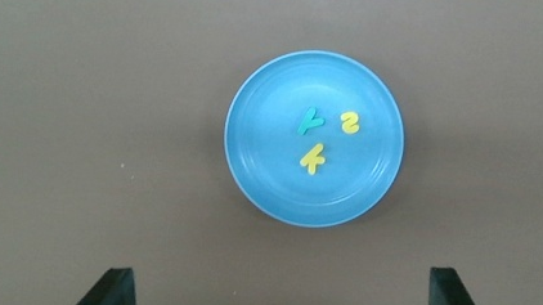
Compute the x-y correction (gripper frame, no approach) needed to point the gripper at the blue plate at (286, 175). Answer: left by 0.024 metres, down by 0.070 metres
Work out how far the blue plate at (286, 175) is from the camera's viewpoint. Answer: 0.569 metres
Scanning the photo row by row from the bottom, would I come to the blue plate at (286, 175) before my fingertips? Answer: no
